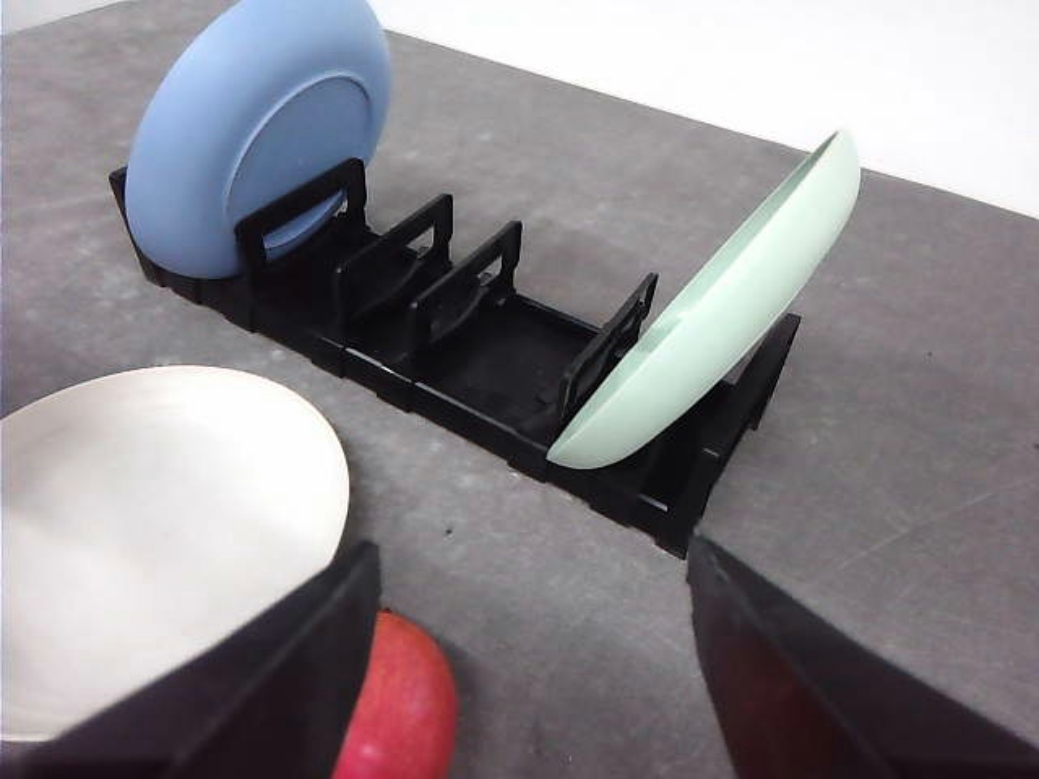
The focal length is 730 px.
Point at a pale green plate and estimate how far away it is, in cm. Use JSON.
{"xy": [737, 296], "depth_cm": 25.9}
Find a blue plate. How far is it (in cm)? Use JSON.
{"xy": [276, 96], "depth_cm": 37.5}
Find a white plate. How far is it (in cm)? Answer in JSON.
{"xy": [174, 495], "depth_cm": 37.6}
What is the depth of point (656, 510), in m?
0.365
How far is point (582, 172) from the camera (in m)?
0.642
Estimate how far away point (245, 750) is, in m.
0.077
